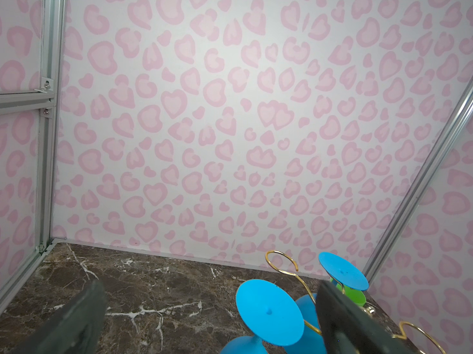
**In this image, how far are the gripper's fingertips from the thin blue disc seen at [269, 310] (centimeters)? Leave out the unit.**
19.5

